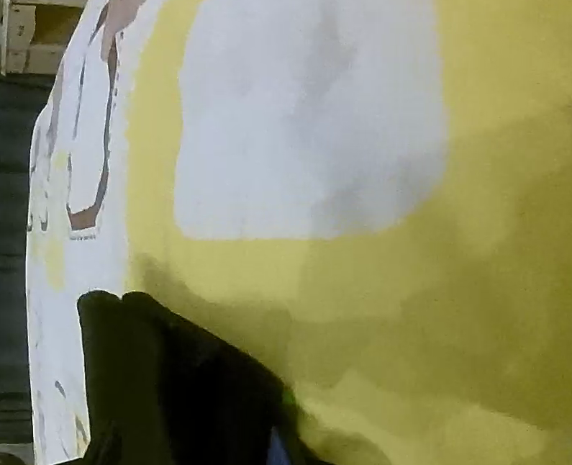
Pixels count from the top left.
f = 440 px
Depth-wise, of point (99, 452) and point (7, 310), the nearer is point (99, 452).
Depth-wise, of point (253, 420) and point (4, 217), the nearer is point (253, 420).
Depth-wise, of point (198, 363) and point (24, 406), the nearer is point (198, 363).
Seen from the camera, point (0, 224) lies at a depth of 2.57 m.
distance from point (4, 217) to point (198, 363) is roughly 3.08 m
